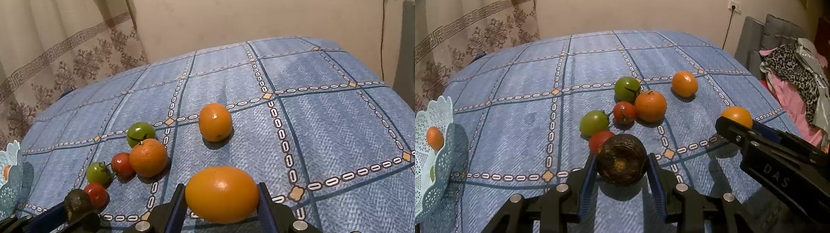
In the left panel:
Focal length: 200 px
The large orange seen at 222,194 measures 4 centimetres across.
